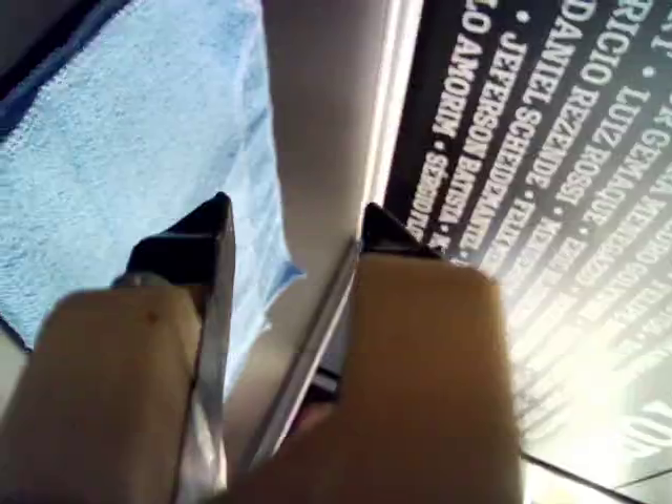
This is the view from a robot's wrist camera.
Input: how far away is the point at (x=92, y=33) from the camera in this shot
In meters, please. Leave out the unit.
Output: 0.137
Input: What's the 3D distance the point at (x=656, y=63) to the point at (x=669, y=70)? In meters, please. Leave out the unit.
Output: 0.014
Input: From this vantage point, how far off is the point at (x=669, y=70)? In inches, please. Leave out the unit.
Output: 20.3
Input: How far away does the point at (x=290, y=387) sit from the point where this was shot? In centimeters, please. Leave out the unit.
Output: 75.9
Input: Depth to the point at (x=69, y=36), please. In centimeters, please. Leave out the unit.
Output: 13.8
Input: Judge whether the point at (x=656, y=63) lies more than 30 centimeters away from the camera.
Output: Yes.
